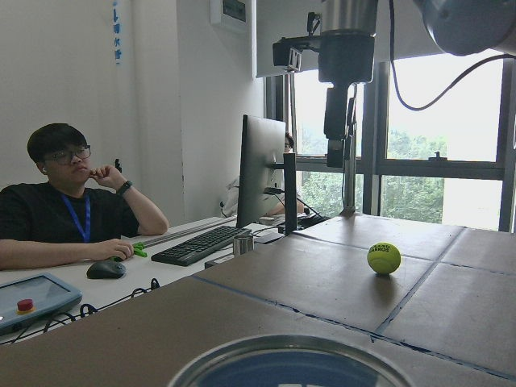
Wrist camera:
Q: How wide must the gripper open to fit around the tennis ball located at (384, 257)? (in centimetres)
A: Around 6.4 centimetres
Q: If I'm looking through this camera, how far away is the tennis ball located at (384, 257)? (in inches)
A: Around 30.0 inches
